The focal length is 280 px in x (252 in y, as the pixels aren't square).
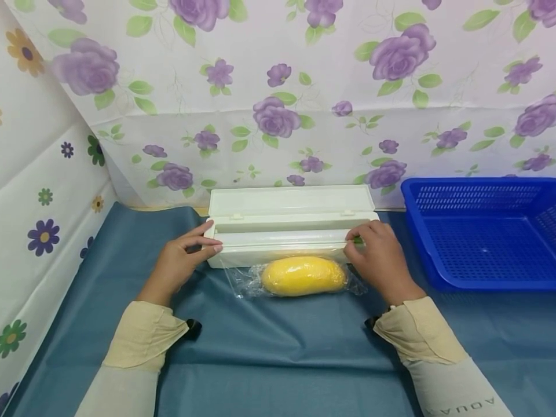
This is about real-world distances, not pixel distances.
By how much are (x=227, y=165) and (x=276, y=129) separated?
0.438 ft

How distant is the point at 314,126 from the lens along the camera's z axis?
0.509 meters

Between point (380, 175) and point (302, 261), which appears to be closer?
point (302, 261)

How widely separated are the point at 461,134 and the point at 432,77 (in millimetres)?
144

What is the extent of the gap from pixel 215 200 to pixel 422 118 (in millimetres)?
416

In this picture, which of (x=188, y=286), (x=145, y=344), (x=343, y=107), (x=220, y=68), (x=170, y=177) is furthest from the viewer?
(x=170, y=177)

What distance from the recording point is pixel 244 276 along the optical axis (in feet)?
1.735

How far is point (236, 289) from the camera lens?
51.0 centimetres

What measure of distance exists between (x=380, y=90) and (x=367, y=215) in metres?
0.252

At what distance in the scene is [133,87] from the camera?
1.425 feet

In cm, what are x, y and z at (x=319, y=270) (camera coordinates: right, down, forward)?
(7.1, 11.8, 48.9)

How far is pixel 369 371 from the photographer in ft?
1.435

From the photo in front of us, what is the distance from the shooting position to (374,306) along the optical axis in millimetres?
526

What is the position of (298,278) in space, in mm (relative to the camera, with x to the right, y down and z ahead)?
(35, 131, 480)

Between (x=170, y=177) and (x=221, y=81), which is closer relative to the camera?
(x=221, y=81)

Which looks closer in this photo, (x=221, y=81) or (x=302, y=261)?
(x=221, y=81)

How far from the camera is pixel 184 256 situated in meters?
0.453

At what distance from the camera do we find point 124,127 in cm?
48.2

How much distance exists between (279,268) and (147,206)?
37.9cm

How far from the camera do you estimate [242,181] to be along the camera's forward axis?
611mm

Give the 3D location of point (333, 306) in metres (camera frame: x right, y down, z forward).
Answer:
(0.102, 0.198, 0.520)

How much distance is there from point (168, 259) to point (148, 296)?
2.57 inches

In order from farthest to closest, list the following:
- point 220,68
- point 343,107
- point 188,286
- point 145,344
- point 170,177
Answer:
point 170,177
point 188,286
point 343,107
point 220,68
point 145,344
